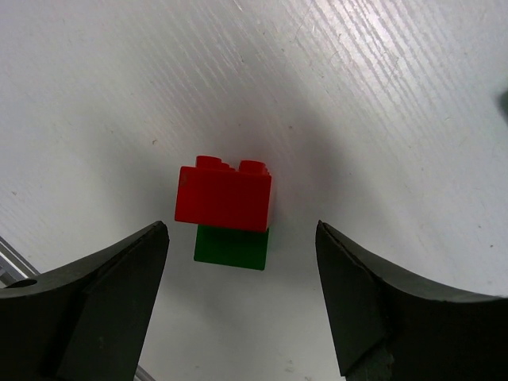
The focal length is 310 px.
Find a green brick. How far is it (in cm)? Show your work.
Location: (232, 247)
Edge pixels: (195, 242), (267, 250)
Size in the image = √((267 - 195)² + (250 - 242)²) = 72 px
Actual size ≈ 3.2 cm
Distance = focal length × actual size / size in the image = 310 × 3.2 / 72 = 13.8 cm
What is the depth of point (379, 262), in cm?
9.6
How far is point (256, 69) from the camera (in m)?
0.144
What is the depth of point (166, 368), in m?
0.235
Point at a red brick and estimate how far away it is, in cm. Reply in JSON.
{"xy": [225, 202], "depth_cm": 10.6}
